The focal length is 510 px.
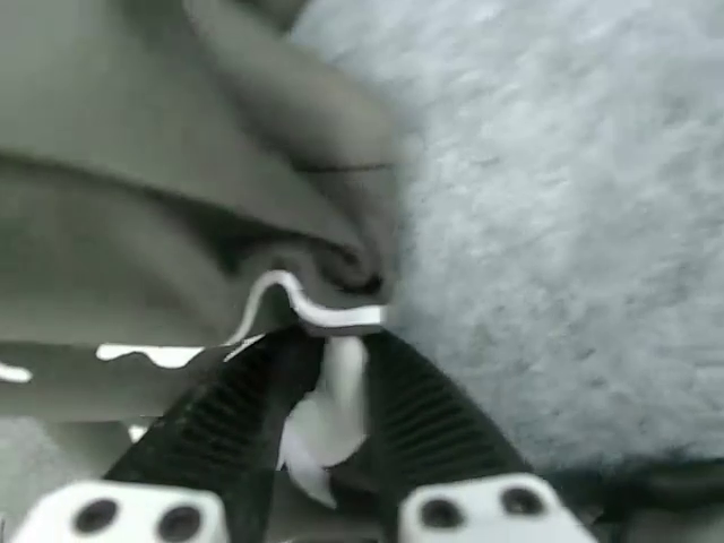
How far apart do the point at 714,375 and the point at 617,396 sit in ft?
0.071

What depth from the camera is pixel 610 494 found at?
0.477 ft

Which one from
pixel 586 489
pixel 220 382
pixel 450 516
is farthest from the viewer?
pixel 586 489

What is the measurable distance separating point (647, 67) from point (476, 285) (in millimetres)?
51

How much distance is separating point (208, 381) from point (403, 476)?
0.043 meters

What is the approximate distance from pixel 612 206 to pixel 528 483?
5.4 centimetres

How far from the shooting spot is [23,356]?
127 mm

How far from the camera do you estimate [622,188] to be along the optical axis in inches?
3.81

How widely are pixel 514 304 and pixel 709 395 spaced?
0.056 m

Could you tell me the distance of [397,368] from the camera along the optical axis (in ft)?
0.362

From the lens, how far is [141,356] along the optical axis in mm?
129

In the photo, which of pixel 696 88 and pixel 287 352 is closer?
pixel 696 88

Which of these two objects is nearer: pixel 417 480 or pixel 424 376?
pixel 417 480

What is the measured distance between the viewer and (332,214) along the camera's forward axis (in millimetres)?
117

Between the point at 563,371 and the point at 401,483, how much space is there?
0.194ft

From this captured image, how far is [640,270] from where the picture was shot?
0.350 feet

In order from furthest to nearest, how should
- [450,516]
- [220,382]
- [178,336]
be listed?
[178,336], [220,382], [450,516]

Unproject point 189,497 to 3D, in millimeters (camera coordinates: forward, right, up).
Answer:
(75, -24, -34)

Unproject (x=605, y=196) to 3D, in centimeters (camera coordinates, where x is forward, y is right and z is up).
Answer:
(9.8, 4.7, 1.3)

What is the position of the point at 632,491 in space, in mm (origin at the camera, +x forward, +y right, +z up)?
(141, 76, -62)

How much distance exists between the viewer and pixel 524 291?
0.365 ft

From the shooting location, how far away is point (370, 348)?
118 millimetres
